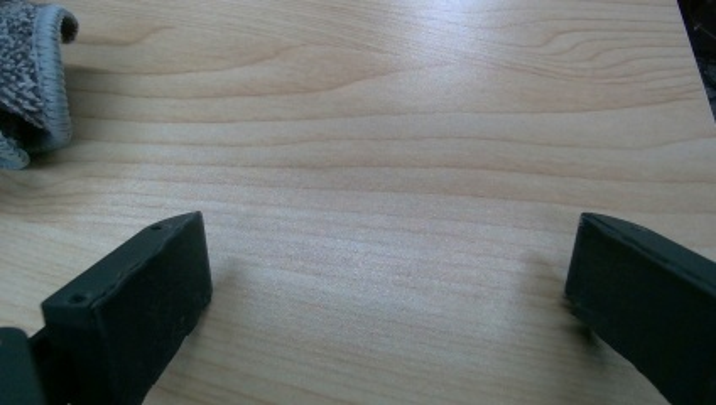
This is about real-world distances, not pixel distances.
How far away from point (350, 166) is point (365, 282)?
37 millimetres

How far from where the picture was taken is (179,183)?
0.111 metres

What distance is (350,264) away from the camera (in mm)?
100

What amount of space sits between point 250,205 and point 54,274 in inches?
2.16

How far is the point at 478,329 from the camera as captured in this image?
9.2cm

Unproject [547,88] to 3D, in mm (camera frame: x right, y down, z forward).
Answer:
(67, -40, 128)

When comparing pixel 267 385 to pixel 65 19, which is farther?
pixel 65 19

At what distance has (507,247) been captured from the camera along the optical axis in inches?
4.02

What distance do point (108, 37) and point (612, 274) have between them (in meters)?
0.179

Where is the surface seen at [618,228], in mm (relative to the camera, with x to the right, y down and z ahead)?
(52, 5, 73)

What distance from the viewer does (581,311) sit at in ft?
0.285

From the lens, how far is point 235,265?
0.100m

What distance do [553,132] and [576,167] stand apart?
14 mm

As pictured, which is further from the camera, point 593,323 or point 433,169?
point 433,169

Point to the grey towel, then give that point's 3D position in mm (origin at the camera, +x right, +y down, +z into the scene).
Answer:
(31,80), at (-90, -34, 101)

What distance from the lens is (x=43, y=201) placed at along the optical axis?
4.27 inches

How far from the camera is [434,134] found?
0.119 metres
